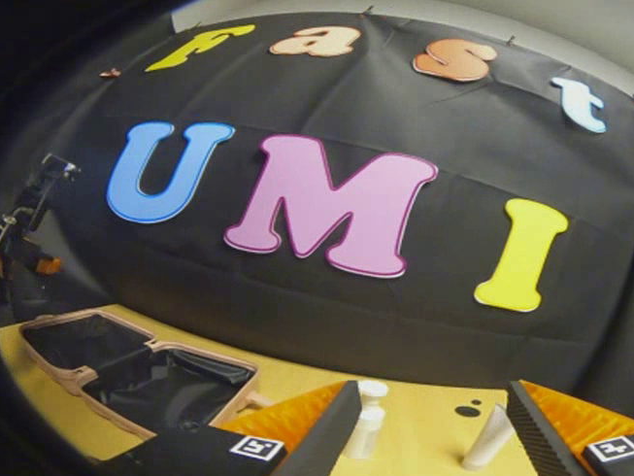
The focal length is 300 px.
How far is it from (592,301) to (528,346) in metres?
0.230

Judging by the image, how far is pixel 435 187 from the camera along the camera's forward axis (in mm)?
556

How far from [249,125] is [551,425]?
0.744 meters

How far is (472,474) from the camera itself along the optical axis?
9.68 inches

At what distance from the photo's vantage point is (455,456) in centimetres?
30.2

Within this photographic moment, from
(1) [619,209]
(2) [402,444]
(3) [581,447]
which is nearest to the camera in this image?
(3) [581,447]

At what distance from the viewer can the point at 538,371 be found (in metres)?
0.501

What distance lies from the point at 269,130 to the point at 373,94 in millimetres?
250

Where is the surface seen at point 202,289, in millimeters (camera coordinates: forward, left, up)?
(656, 292, -119)

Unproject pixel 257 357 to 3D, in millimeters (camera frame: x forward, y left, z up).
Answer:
(645, 166, -303)

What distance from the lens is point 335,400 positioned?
113 mm

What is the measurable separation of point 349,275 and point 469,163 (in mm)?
366

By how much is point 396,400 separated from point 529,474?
0.323m

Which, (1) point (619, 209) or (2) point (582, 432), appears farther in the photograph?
(1) point (619, 209)

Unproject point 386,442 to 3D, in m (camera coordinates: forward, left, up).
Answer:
(0.355, -0.078, -0.368)

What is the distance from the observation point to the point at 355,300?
58.2cm

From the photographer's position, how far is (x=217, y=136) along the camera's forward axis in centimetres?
61.6

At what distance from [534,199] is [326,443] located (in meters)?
0.666

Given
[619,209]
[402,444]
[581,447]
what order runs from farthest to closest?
[619,209] > [402,444] > [581,447]

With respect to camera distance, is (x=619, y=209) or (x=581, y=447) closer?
(x=581, y=447)

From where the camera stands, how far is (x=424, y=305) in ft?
1.830

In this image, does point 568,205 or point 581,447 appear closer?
point 581,447

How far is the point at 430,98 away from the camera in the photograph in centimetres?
56.8
